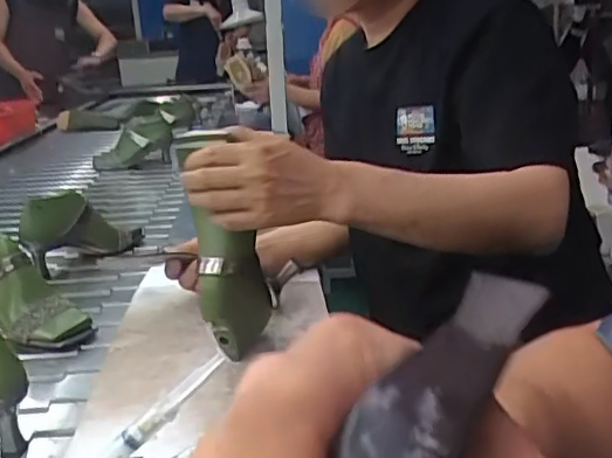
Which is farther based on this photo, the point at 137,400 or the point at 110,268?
the point at 110,268

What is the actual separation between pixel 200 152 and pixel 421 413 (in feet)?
1.771

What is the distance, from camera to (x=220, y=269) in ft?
2.183

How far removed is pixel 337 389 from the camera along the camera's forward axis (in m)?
0.143

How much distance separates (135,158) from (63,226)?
0.929 m

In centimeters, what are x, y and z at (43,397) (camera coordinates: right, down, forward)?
(-31.0, 20.0, 78.7)

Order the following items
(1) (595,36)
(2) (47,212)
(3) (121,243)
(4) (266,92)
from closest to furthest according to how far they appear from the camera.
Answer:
(2) (47,212) → (3) (121,243) → (1) (595,36) → (4) (266,92)

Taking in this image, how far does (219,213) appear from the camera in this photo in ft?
2.083

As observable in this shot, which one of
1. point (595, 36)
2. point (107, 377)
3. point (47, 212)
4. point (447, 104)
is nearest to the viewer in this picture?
point (107, 377)

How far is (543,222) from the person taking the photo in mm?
739

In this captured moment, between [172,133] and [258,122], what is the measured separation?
44.8cm

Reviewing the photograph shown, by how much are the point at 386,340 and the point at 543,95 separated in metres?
0.699

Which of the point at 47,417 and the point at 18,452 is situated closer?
the point at 18,452

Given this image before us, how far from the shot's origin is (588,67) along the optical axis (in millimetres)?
1556

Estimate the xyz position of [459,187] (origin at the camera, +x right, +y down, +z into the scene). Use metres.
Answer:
(0.156, -0.042, 0.688)

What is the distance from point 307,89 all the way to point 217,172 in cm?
231.7

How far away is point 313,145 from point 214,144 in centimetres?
200.5

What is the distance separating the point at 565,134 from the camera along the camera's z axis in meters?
0.835

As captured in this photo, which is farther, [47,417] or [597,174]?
[597,174]

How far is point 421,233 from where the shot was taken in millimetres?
679

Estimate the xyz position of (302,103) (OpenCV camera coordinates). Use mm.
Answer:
(-15, -540, 2887)

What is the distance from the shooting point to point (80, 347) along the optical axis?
89.1 centimetres

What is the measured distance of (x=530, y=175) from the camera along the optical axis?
728mm
